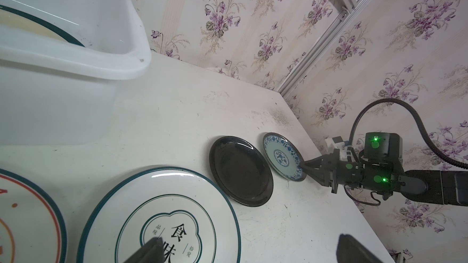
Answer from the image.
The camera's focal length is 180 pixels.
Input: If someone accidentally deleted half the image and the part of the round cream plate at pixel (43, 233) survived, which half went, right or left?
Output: Right
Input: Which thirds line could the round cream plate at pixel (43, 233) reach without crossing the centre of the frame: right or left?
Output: Left
